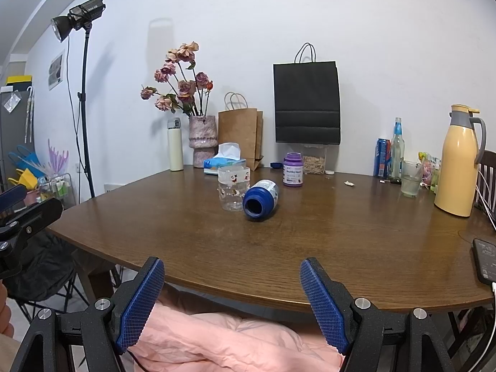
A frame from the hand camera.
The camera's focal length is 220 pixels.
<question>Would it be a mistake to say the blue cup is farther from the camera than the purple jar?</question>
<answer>yes</answer>
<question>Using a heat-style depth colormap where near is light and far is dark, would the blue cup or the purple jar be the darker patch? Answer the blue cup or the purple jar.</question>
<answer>the purple jar</answer>
